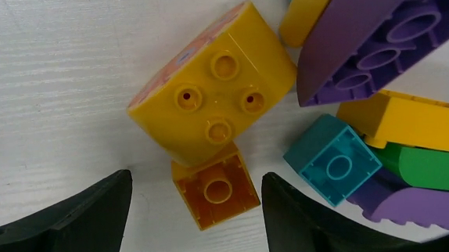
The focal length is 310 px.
[INFO] the small teal square at (329,156) span across (inches): 1.5
[INFO] range the small teal square at (329,156) to the purple brick at (389,16) (inches): 3.2
[INFO] farther one between the small teal square at (329,156) and the purple brick at (389,16): small teal square
